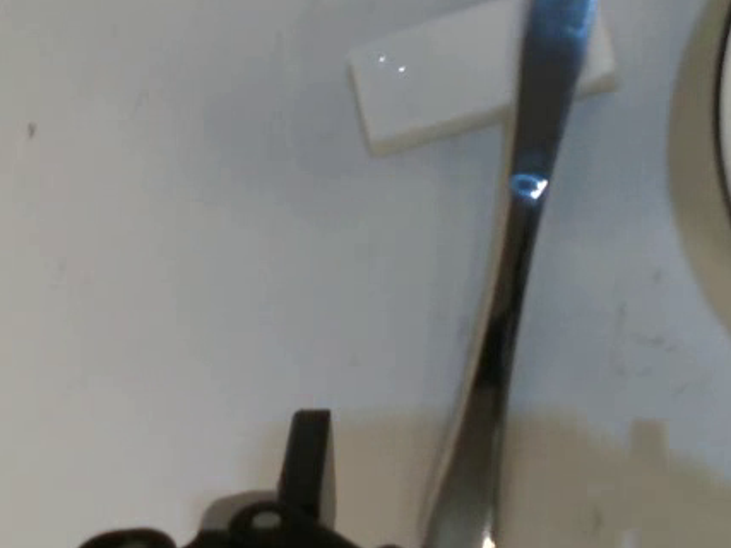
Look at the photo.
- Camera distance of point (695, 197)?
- Around 29cm.
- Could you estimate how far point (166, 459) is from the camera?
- Roughly 33cm from the viewpoint.
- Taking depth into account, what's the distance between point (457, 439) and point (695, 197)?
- Roughly 10cm in a straight line.
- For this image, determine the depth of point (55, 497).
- Close to 33cm.
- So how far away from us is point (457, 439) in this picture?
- Roughly 30cm.
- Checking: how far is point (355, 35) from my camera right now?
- Point (355, 35) sits about 32cm away.
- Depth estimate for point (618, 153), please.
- It's 30cm away.
